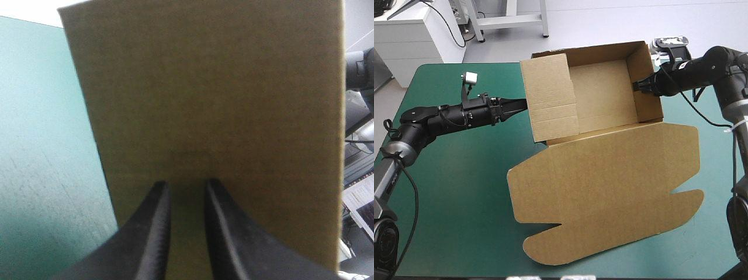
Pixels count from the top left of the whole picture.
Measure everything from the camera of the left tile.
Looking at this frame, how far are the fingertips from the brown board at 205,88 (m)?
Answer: 0.05
